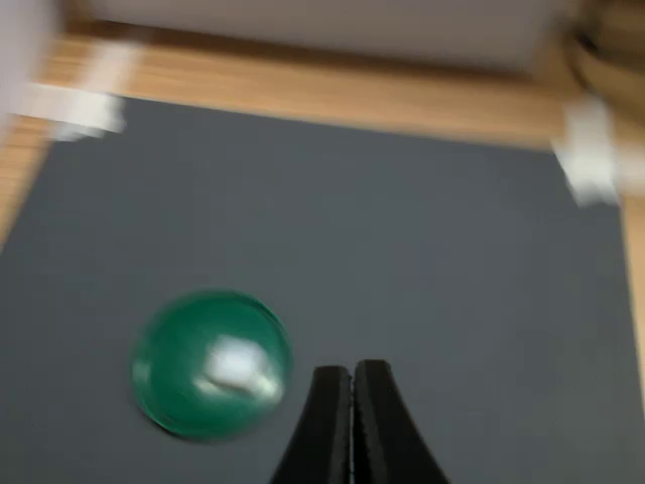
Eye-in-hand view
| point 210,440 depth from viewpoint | 20.2 cm. |
